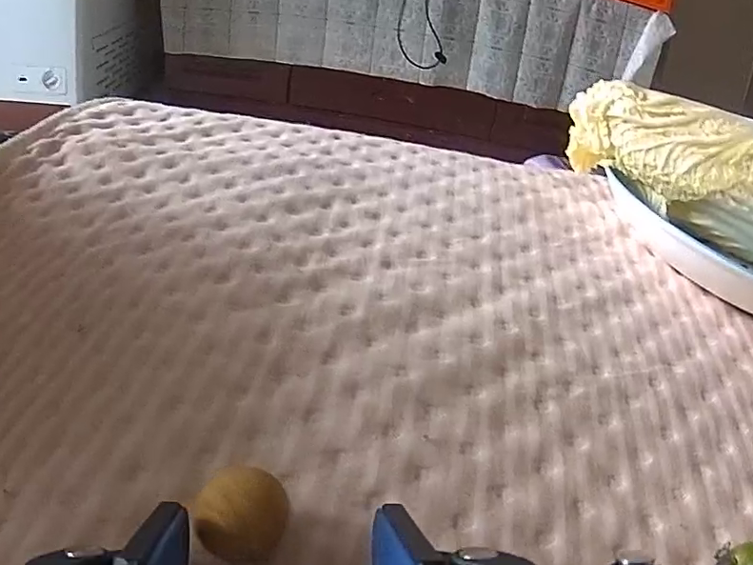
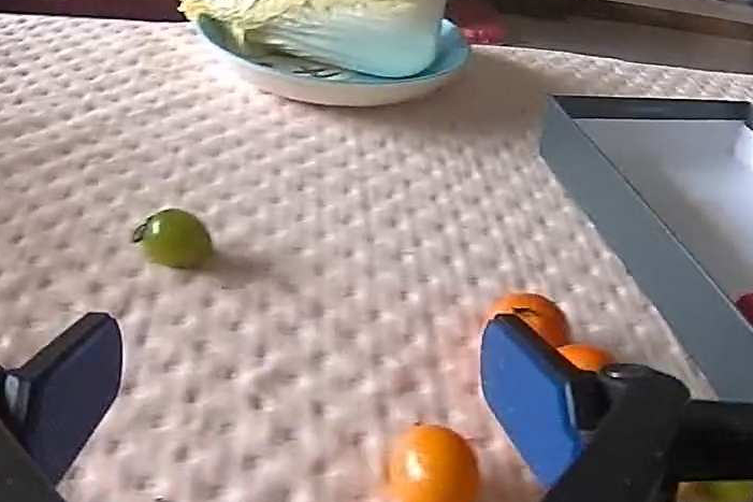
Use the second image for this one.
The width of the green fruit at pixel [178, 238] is 31 mm.
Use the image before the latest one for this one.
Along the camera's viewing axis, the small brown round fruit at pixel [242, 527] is 167 mm out.
